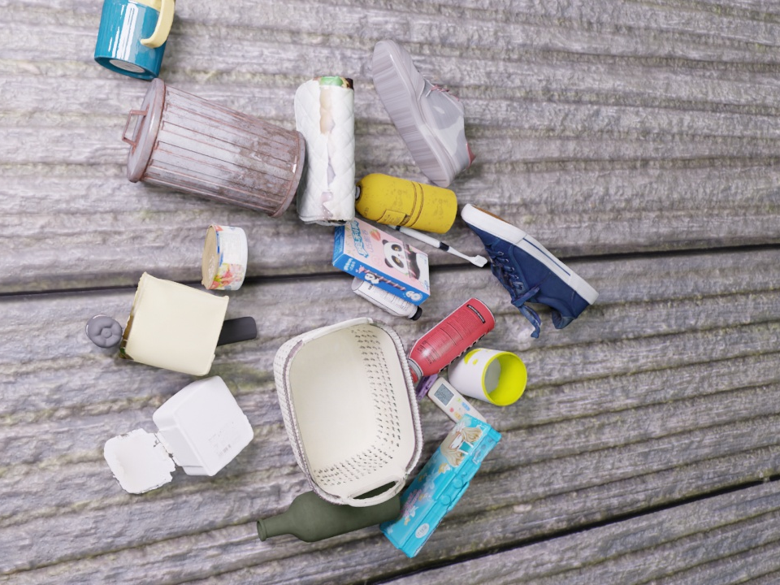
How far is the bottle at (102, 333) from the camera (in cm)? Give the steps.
Edge pixels: (86, 330), (123, 330)
Real span parallel to the image plane: about 4.6 cm
Span in the image = 123 - 86 = 37 px
Focal length: about 750 px
Depth = focal length * real span / span in the image = 750 * 4.6 / 37 = 93.2 cm
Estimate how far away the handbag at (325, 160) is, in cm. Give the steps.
Edge pixels: (324, 76), (329, 225)
Real span parallel to the image plane: about 20.5 cm
Span in the image = sqrt((329 - 324)^2 + (225 - 76)^2) = 149 px
Depth = focal length * real span / span in the image = 750 * 20.5 / 149 = 103.2 cm
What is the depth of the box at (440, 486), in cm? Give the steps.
Edge pixels: (487, 423), (394, 546)
Real span parallel to the image plane: about 23.5 cm
Span in the image = sqrt((487 - 394)^2 + (546 - 423)^2) = 154 px
Depth = focal length * real span / span in the image = 750 * 23.5 / 154 = 114.4 cm
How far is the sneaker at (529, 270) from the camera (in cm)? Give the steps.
Edge pixels: (482, 209), (556, 328)
Real span parallel to the image plane: about 22.7 cm
Span in the image = sqrt((556 - 482)^2 + (328 - 209)^2) = 140 px
Depth = focal length * real span / span in the image = 750 * 22.7 / 140 = 121.6 cm
